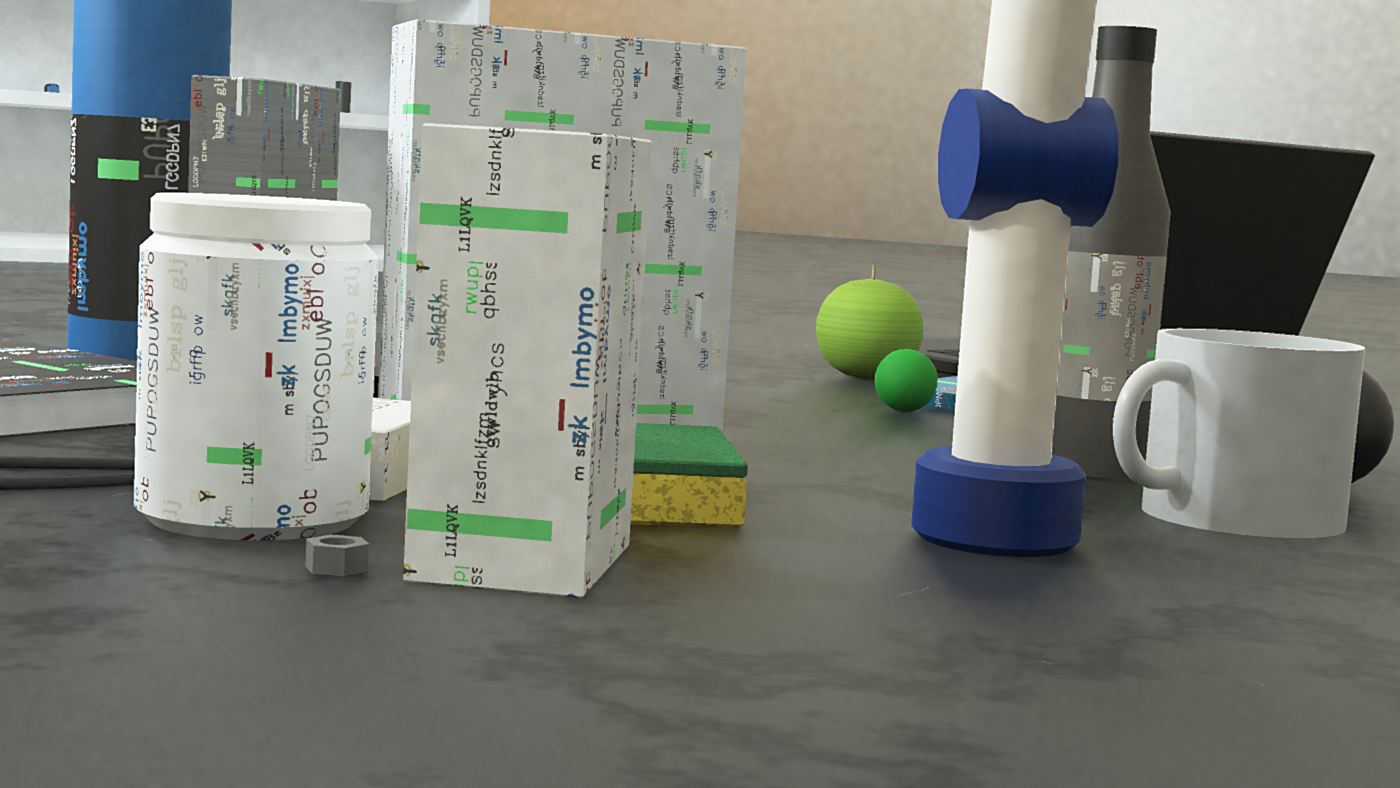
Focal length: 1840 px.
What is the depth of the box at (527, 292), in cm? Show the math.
True span: about 15.5 cm
Edges: (511, 591), (537, 130)
Span in pixels = sqrt((537 - 511)^2 + (591 - 130)^2) = 462 px
Depth = focal length * true span / span in pixels = 1840 * 15.5 / 462 = 61.7 cm
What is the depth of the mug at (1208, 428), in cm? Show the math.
True span: about 11.1 cm
Edges: (1114, 419), (1354, 444)
Span in pixels = sqrt((1354 - 1114)^2 + (444 - 419)^2) = 241 px
Depth = focal length * true span / span in pixels = 1840 * 11.1 / 241 = 84.7 cm
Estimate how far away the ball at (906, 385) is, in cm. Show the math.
True span: about 3.9 cm
Edges: (906, 349), (906, 411)
Span in pixels = 411 - 349 = 62 px
Depth = focal length * true span / span in pixels = 1840 * 3.9 / 62 = 115.7 cm
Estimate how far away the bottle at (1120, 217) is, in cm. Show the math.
True span: about 23.1 cm
Edges: (1098, 476), (1137, 26)
Span in pixels = sqrt((1137 - 1098)^2 + (476 - 26)^2) = 452 px
Depth = focal length * true span / span in pixels = 1840 * 23.1 / 452 = 94.0 cm
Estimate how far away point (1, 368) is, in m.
0.95
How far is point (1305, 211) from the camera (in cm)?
144.4
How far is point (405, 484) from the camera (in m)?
0.79
